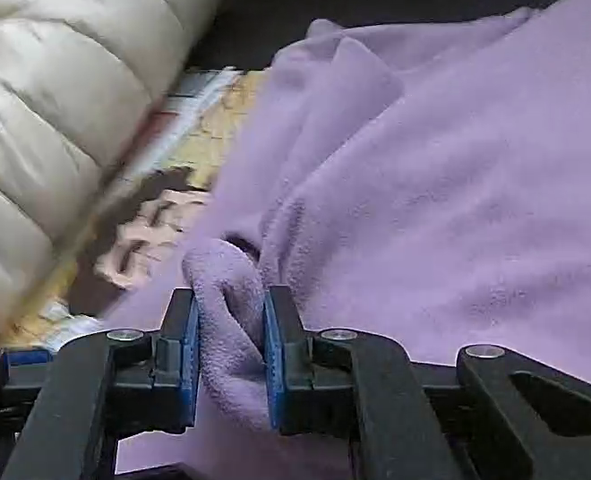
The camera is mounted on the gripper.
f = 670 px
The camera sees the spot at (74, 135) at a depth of 30.9cm.
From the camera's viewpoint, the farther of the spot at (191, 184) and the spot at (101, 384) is the spot at (191, 184).
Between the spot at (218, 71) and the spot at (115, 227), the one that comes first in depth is the spot at (115, 227).
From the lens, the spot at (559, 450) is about 7.0cm away.
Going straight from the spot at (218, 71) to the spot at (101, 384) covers 34.4cm.
